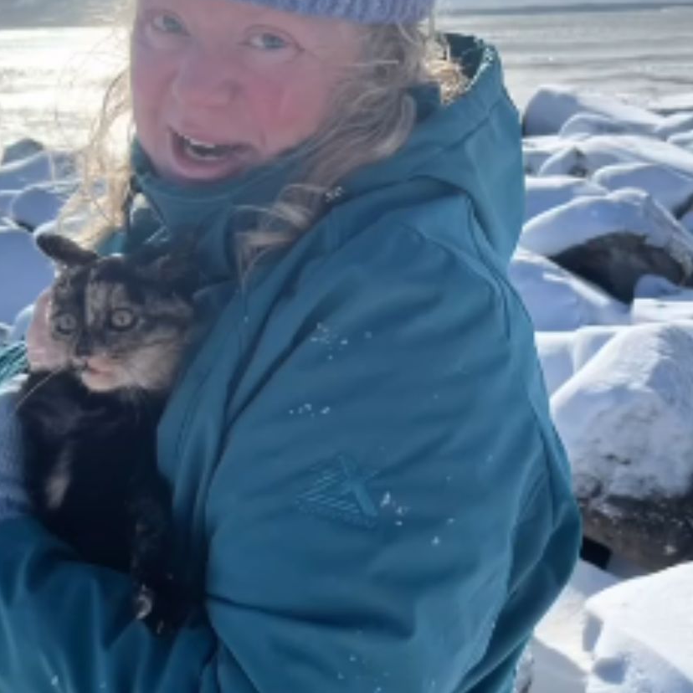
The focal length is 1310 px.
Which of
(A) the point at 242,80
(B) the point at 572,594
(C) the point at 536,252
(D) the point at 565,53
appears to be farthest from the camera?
(D) the point at 565,53

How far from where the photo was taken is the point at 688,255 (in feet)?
30.8

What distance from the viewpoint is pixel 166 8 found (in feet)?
5.04

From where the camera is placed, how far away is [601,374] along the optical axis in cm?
509

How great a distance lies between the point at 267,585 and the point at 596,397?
12.5ft

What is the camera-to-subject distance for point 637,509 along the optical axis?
4.83m

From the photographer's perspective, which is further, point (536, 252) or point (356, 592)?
point (536, 252)

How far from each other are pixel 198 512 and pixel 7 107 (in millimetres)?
37027

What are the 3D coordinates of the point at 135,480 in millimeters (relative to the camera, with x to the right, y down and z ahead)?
(-272, 173, 1686)

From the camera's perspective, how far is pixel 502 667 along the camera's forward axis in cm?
157

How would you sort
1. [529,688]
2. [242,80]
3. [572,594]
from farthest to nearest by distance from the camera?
[572,594] → [529,688] → [242,80]

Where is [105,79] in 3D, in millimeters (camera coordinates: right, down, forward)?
(-372, -413, 2006)

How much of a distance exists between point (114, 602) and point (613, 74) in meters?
41.6

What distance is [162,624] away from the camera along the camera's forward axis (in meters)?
1.39

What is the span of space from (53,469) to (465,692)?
619 millimetres

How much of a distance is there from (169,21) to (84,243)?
23.1 inches

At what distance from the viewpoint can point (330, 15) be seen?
4.91ft

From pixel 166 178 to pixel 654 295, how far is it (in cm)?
762

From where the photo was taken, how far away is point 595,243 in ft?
29.8

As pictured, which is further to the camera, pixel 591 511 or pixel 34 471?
pixel 591 511

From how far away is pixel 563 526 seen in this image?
1584 millimetres

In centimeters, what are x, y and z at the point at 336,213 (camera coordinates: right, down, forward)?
(-1, -14, 139)

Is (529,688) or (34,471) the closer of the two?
(34,471)
